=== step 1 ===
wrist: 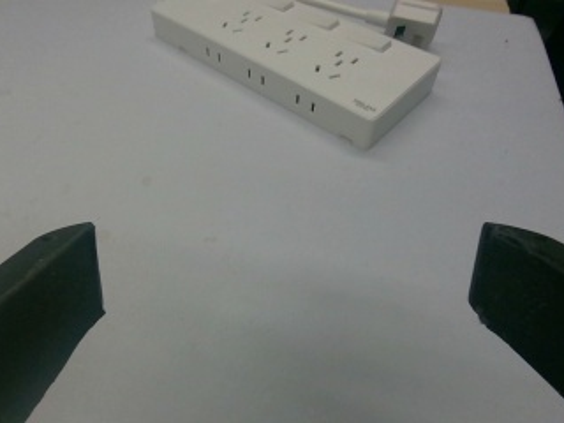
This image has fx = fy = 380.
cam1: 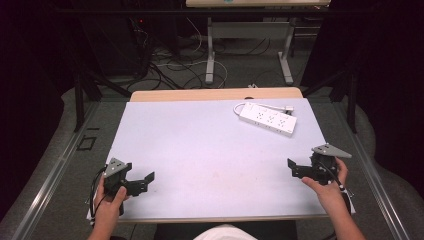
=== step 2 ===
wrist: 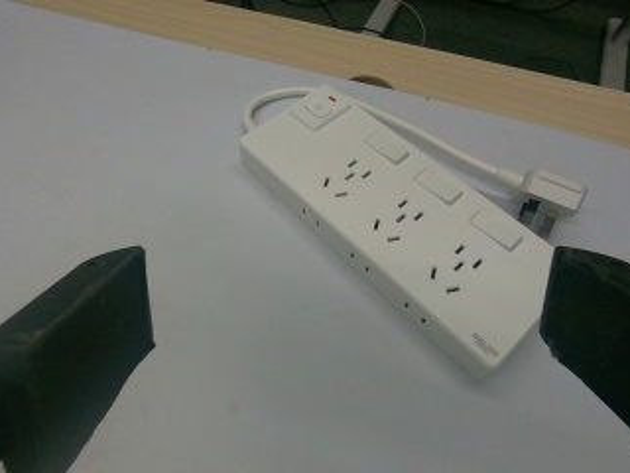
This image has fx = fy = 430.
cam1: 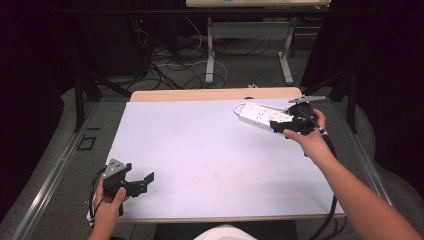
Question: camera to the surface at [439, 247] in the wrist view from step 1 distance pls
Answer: 20.3 centimetres

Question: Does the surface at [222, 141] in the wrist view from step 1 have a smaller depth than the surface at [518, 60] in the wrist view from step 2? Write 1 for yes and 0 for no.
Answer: 1

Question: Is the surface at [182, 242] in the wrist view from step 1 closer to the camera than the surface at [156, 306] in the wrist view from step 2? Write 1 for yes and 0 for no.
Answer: 1

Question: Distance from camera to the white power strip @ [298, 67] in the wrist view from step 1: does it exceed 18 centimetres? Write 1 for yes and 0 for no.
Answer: 1

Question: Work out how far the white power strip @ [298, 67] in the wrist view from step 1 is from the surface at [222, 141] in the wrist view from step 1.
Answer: 7.1 centimetres

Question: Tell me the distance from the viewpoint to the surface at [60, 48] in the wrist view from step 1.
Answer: 30.8 centimetres

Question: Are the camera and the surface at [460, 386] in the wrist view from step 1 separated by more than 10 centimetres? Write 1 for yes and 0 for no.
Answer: 1

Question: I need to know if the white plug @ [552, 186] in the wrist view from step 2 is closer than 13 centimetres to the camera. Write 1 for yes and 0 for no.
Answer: 0

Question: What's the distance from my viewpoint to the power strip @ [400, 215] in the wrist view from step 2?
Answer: 26.3 centimetres

